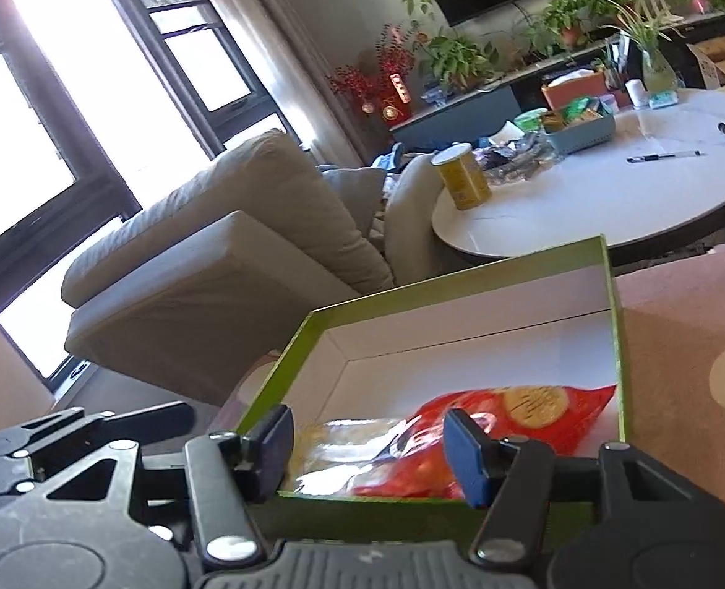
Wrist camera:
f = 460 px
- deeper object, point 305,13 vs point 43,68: point 305,13
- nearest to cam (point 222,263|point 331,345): point 331,345
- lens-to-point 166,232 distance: 0.629 meters
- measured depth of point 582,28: 1.741 meters
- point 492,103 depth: 2.041 meters
